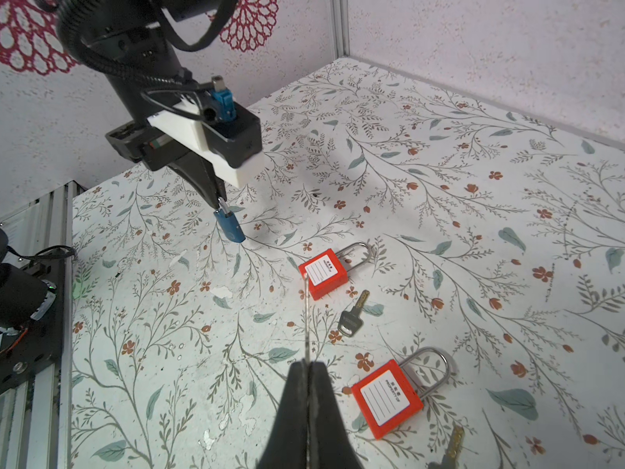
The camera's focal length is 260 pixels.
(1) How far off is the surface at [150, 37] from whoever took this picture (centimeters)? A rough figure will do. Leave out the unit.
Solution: 19
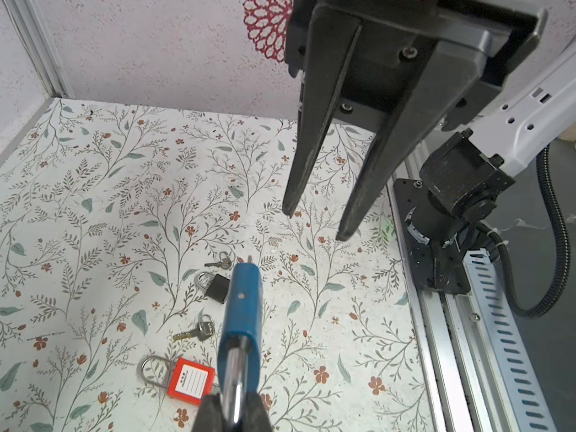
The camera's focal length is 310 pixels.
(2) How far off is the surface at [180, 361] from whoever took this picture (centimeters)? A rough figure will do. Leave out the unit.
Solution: 33
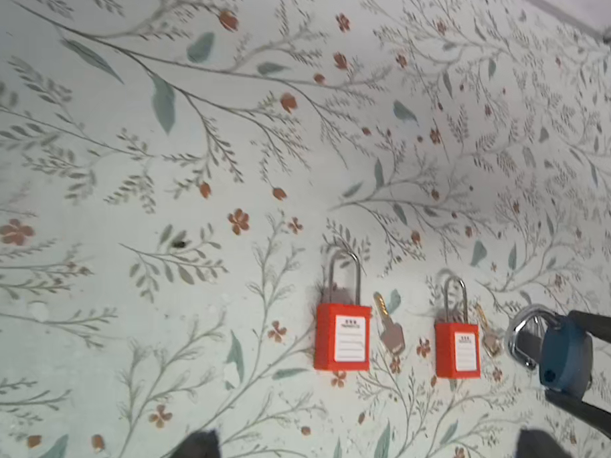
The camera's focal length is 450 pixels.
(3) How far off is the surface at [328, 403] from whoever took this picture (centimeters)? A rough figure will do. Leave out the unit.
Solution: 35
